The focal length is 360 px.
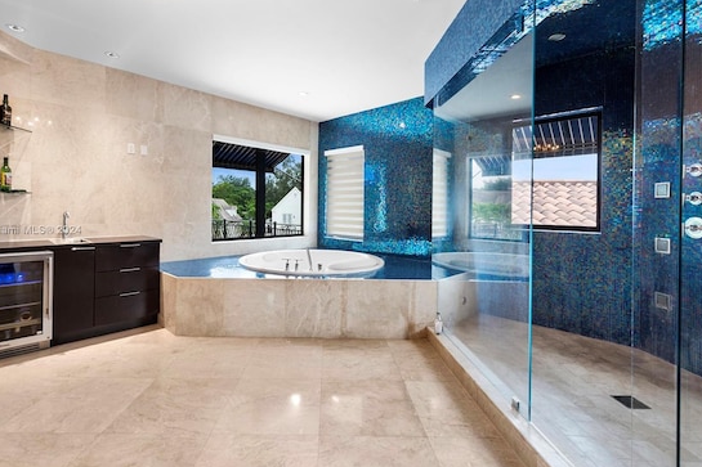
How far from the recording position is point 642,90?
1472 millimetres

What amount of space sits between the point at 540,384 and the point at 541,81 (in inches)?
116

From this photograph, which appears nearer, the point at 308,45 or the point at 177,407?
the point at 177,407

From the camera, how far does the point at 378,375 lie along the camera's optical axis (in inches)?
102

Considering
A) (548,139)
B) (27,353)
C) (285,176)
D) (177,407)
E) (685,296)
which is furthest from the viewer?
(285,176)

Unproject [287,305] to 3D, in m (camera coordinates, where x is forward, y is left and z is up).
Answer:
(3.30, 0.60, -0.67)

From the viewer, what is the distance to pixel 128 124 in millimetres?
3756

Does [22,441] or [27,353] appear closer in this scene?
[22,441]

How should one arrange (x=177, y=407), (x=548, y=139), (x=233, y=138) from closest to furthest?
(x=177, y=407) < (x=548, y=139) < (x=233, y=138)

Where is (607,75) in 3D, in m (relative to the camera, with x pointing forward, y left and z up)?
(3.43, -2.34, 1.46)

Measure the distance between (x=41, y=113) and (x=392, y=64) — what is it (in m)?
3.44

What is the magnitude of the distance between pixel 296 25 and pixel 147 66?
6.01 feet

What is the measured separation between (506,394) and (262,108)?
4.59m

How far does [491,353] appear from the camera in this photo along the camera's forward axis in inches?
97.7

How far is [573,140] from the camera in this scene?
359cm

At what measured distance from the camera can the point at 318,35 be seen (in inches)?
119

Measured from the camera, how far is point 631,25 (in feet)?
9.35

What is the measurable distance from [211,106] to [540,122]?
3.85 meters

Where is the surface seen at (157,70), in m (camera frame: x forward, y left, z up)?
(3.66, 2.08, 1.75)

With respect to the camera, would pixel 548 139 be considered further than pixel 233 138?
No

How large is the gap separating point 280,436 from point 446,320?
1.88 metres

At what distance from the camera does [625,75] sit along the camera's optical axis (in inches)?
131

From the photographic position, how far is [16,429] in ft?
5.83
